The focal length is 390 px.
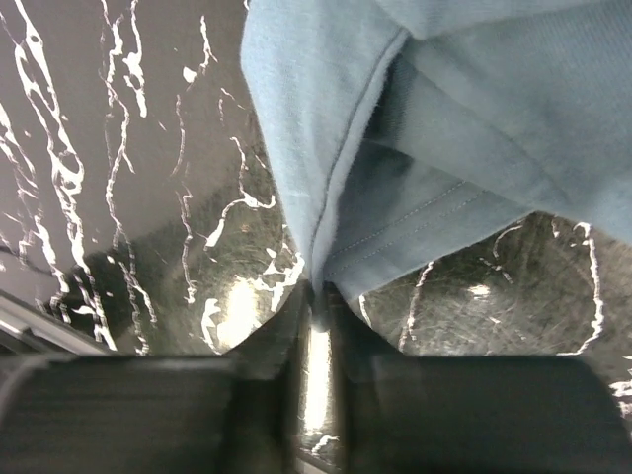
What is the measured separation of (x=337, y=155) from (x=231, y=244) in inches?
3.59

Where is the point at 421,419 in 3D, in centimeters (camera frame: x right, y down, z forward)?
(0.8, 1.5, 3.2)

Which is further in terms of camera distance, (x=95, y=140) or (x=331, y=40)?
(x=95, y=140)

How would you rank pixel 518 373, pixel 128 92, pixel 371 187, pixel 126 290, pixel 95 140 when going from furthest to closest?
pixel 126 290, pixel 95 140, pixel 128 92, pixel 371 187, pixel 518 373

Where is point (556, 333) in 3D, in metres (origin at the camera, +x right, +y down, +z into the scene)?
(0.084, 0.033, 0.137)

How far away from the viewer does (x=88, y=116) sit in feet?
0.639

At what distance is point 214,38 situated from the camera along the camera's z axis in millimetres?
148

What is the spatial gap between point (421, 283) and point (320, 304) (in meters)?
0.043

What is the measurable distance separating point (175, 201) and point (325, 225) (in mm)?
100

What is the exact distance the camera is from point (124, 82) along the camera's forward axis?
17.6cm

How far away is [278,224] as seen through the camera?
170 mm

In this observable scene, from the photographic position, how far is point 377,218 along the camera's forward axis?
0.457 feet

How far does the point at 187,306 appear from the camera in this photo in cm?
22.1

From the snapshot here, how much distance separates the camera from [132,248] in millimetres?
221

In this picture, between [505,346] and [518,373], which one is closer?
[518,373]

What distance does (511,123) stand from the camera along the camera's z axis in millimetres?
108

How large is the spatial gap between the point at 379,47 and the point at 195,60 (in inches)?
3.51

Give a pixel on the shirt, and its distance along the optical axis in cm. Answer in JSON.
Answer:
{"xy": [444, 118], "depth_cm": 11.4}
